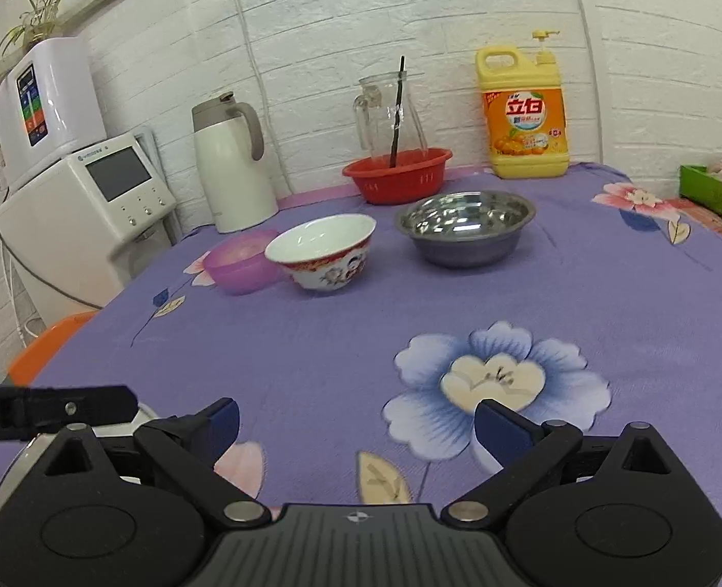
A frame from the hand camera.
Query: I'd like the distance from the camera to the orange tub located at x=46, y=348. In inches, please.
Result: 26.4
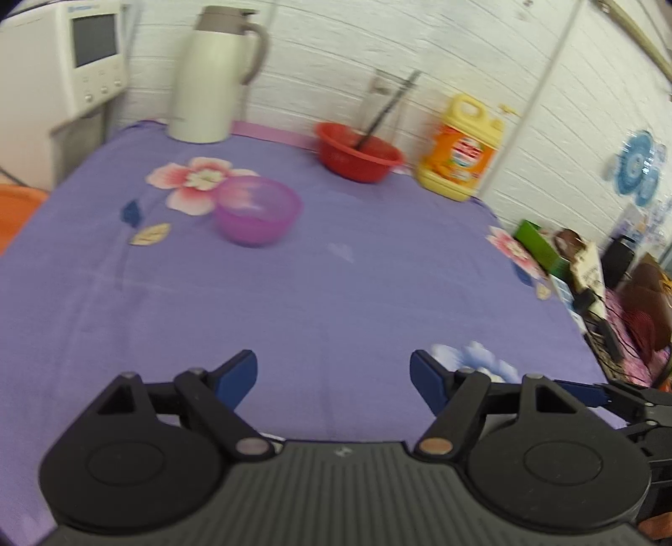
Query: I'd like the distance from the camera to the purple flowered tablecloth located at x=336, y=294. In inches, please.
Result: 12.7
